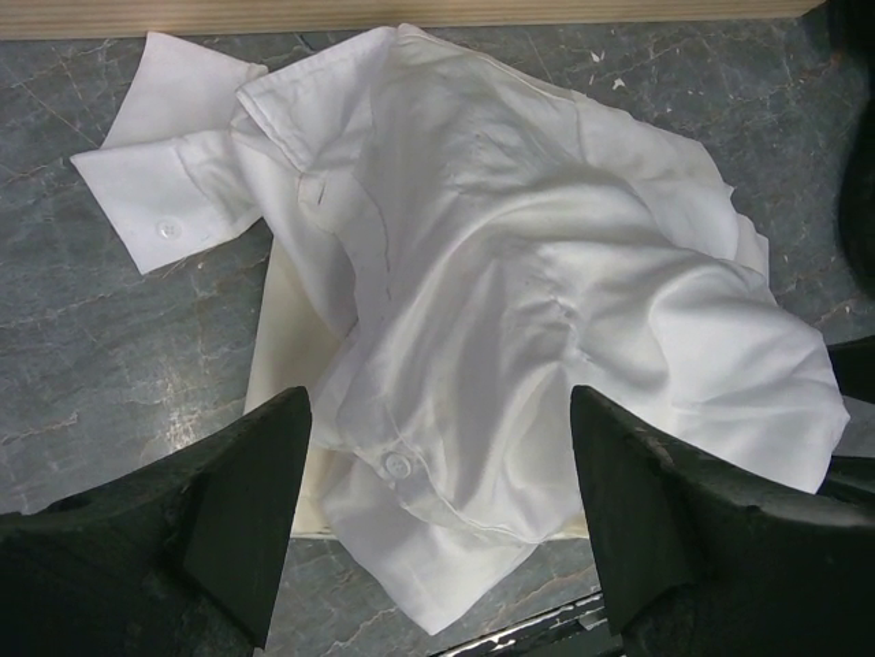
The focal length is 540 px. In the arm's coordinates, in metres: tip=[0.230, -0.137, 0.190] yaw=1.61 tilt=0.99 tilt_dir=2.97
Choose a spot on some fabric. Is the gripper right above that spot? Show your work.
Fabric: pixel (502, 245)
Where the gripper would land: (385, 388)
Offset right in the picture: about 0.044 m
Offset up in the picture: about 0.057 m
Picture right, in the arm's axes = (cos(yaw), sin(yaw)) = (cos(1.61), sin(1.61)) = (-0.039, 0.999)
Picture up, in the arm's axes = (-sin(yaw), cos(yaw)) = (-0.999, -0.039)
Move = offset right * picture right + offset up * picture up = 0.044 * (-0.039, 0.999) + 0.057 * (-0.999, -0.039) = (-0.059, 0.042) m
New position = tip + move = (0.230, -0.137) + (-0.059, 0.042) = (0.171, -0.095) m
Length of the move = sqrt((-0.059)^2 + 0.042^2) = 0.072 m
Lined up (within 0.02 m)? 0.072 >= 0.02, so no
